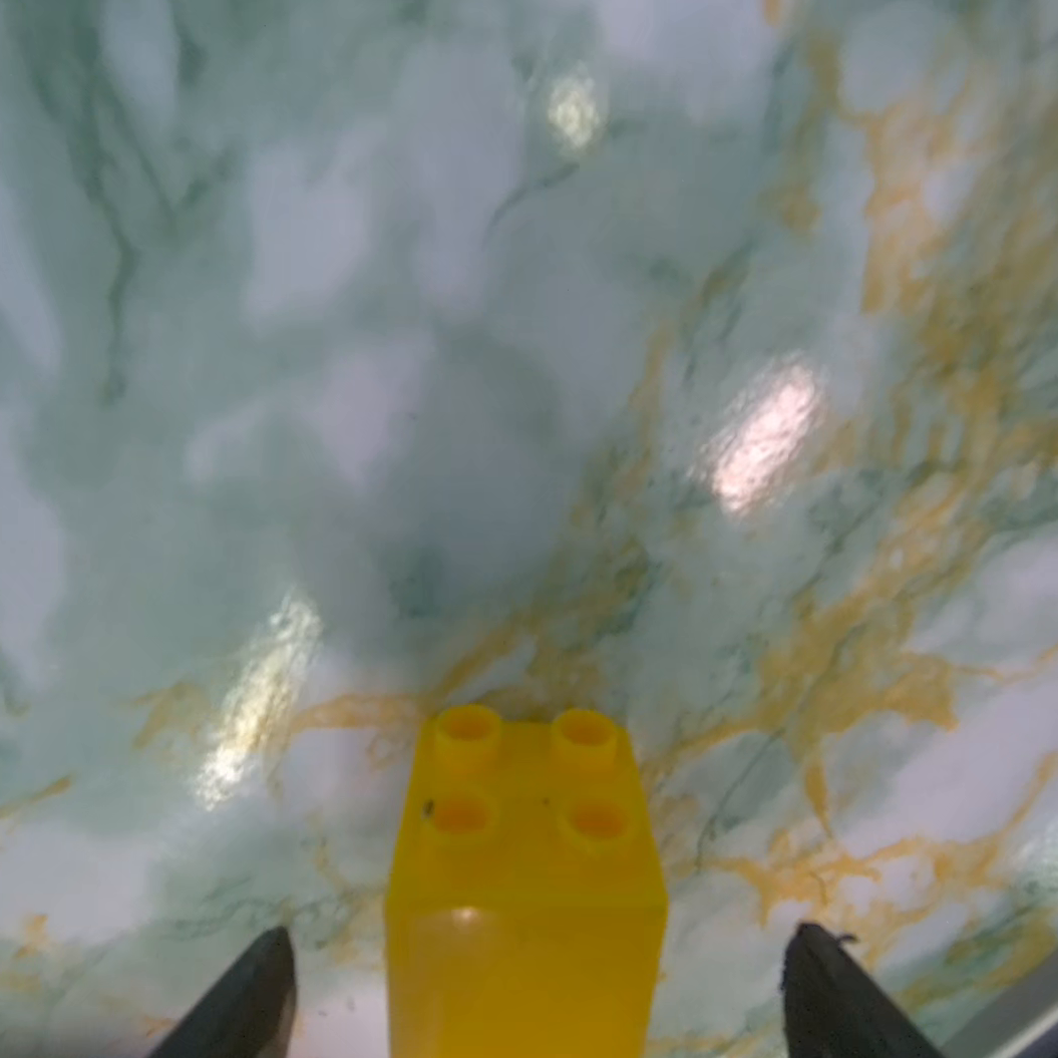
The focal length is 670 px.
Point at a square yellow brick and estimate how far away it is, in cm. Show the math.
Location: (526, 904)
Endpoints: (385, 911), (664, 923)
Size in the image = sqrt((664 - 385)^2 + (923 - 911)^2) = 279 px
True size ≈ 3.1 cm
Distance from the camera = focal length * true size / size in the image = 670 * 3.1 / 279 = 7.4 cm
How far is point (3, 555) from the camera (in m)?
0.087
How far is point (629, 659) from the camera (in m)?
0.097
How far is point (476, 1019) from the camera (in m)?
0.079
